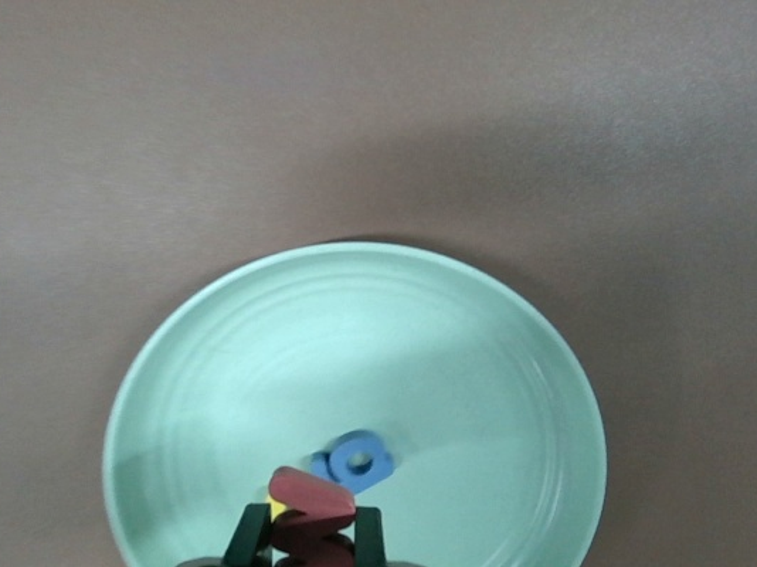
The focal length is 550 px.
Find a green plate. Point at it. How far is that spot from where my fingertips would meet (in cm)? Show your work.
Where the fingertips would meet: at (311, 553), depth ≈ 16.4 cm
Green plate: at (315, 343), depth ≈ 22.7 cm
Ahead = object depth − fingertip depth = 22.7 − 16.4 = 6.3 cm
Right of the fingertips ≈ -0.2 cm
Down from the fingertips ≈ -6.3 cm
Total distance = √(ahead² + right² + down²) = √(6.3² + (-0.2)² + (-6.3)²) = 8.9 cm
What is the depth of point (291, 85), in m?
0.205
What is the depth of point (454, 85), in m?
0.206
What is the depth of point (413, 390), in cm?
23.2
